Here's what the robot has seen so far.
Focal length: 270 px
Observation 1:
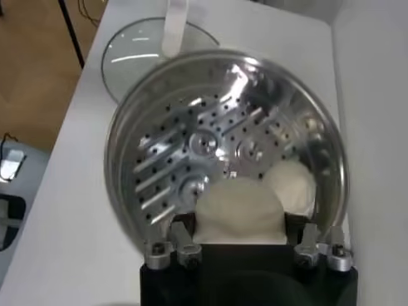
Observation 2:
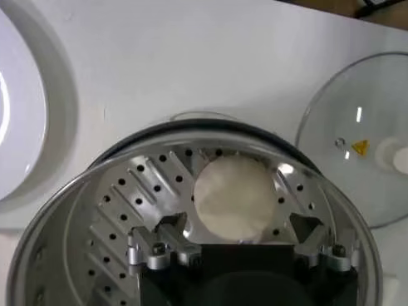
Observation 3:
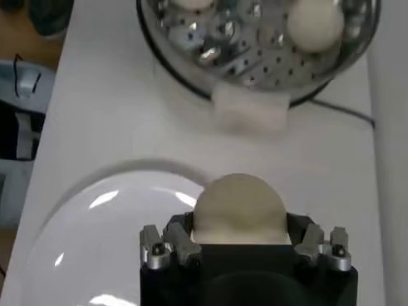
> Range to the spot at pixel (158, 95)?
roughly 0.491 metres
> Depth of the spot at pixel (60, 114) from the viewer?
roughly 0.468 metres
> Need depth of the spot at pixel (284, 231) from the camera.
roughly 0.221 metres
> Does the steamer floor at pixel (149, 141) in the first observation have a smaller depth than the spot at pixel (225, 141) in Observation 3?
yes
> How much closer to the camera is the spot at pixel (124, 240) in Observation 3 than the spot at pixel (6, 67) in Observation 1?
0.988 metres
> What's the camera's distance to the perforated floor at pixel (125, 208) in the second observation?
roughly 0.272 metres
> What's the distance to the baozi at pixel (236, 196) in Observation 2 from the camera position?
roughly 0.227 metres
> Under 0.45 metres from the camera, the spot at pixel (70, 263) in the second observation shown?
yes
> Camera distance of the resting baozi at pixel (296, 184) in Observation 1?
roughly 0.344 metres
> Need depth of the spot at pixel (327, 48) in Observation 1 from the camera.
roughly 0.714 metres
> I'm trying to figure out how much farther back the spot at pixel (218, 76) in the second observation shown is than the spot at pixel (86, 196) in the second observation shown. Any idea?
roughly 0.121 metres
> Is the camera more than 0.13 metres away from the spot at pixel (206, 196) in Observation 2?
yes
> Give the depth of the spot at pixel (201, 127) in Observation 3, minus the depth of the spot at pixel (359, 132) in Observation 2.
0.071 metres
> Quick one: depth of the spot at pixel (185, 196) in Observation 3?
roughly 0.435 metres
